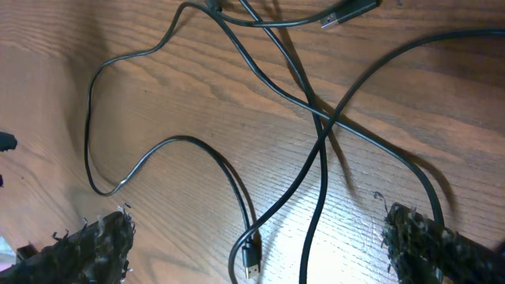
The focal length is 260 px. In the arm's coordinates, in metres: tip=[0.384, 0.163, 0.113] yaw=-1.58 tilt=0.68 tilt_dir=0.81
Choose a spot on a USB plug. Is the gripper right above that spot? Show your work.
USB plug: at (252, 261)
Going straight down, the gripper lands at: (330, 187)
Offset right in the image ~ -0.068 m
Offset up in the image ~ -0.073 m
Image right, in the arm's axes = (cos(yaw), sin(yaw)) = (cos(-1.58), sin(-1.58)) = (-0.009, -1.000)
Image up, in the arm's axes = (-sin(yaw), cos(yaw)) = (1.000, -0.009)
Move = offset right * image right + offset up * image up = -0.068 * (-0.009, -1.000) + (-0.073) * (1.000, -0.009) = (-0.072, 0.069) m
New position = tip + move = (0.384, 0.163) + (-0.072, 0.069) = (0.312, 0.232) m
Distance to move = sqrt((-0.072)**2 + 0.069**2) = 0.100 m
Lined up (within 0.02 m)? 0.100 >= 0.02, so no
